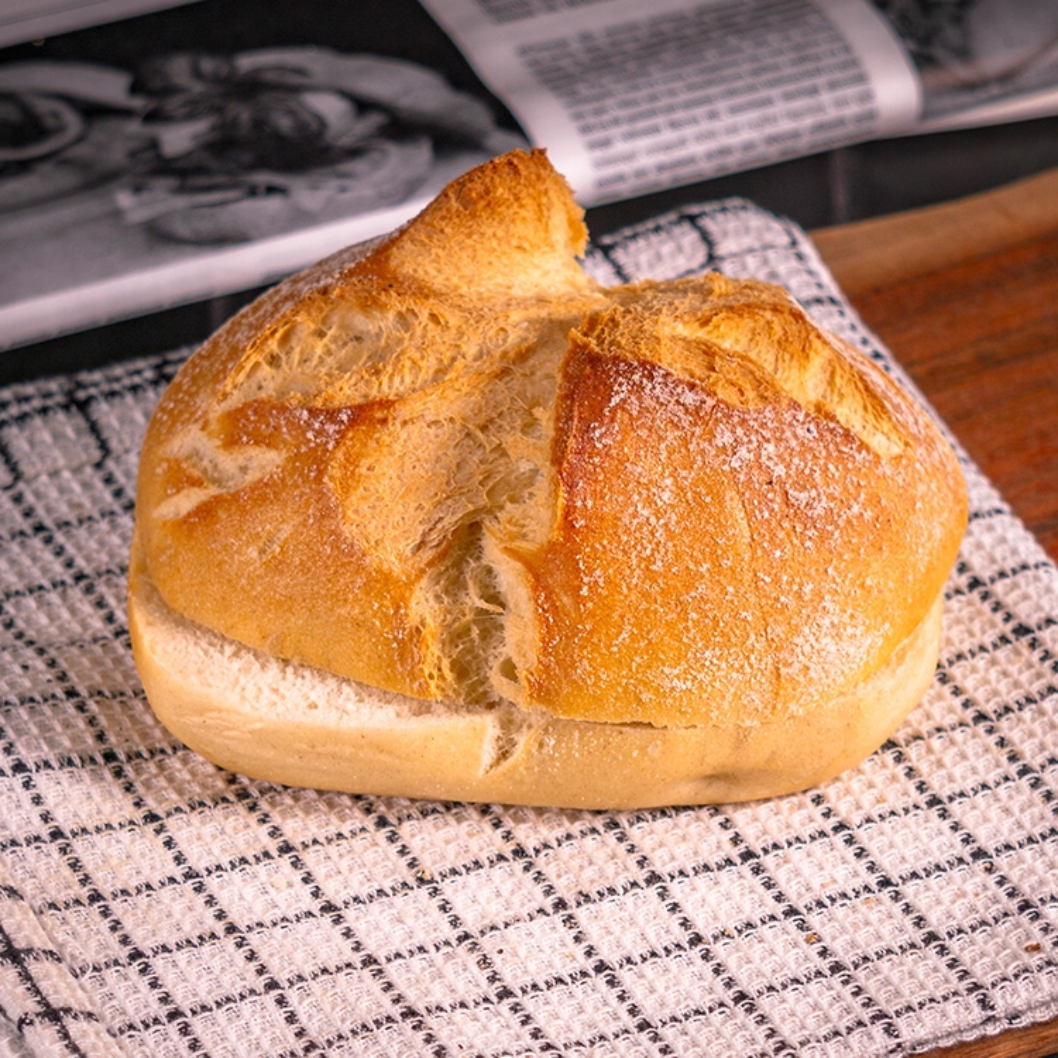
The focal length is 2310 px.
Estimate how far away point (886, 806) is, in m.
0.442
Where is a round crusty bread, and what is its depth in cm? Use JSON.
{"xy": [536, 525], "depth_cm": 41.7}
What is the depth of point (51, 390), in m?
0.536
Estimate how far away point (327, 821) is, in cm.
43.7
